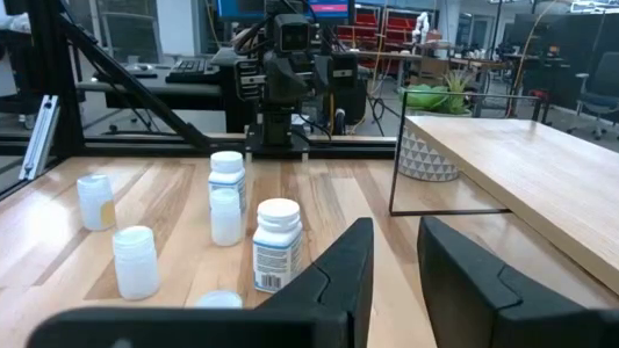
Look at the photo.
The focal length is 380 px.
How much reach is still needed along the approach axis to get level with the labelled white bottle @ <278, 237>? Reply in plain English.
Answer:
209 mm.
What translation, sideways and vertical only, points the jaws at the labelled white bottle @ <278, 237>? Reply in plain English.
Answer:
Shift it 87 mm left and 127 mm down.
